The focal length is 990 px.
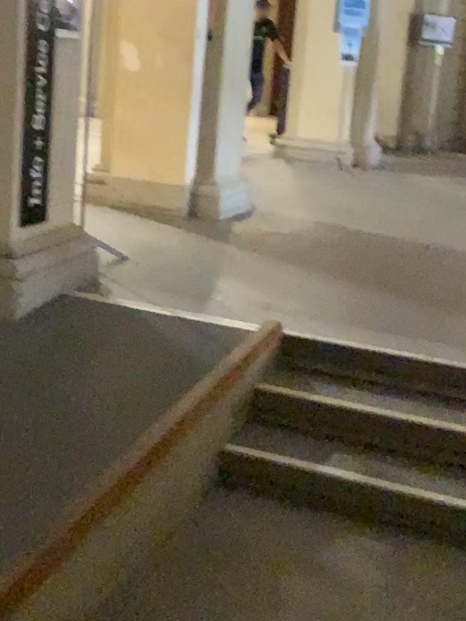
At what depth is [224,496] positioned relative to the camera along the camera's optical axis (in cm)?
357

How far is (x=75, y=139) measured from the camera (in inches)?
180

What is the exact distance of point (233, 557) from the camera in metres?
3.15

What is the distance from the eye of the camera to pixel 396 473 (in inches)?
141

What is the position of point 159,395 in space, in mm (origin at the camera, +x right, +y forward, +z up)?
(-256, 3480, -291)

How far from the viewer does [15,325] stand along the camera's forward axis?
4.07 meters

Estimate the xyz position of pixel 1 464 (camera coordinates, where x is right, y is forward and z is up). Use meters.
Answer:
(-0.69, 3.00, -0.46)

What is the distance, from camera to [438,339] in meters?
4.27

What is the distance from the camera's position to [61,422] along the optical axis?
3.27m

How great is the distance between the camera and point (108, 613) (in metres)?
2.79

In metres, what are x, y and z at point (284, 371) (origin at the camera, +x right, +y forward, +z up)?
(0.21, 4.05, -0.24)

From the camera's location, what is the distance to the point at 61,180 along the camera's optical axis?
4.54 meters
